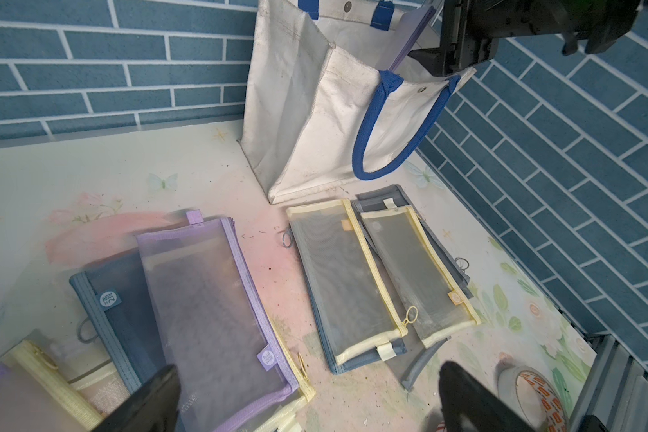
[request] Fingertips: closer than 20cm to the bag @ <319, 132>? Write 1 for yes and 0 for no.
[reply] 0
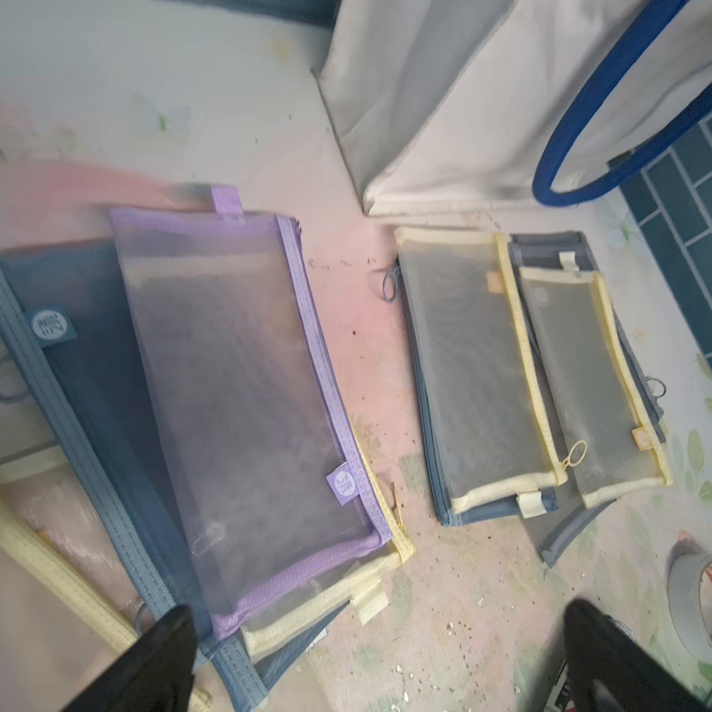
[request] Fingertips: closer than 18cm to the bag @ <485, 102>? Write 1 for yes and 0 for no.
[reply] 0
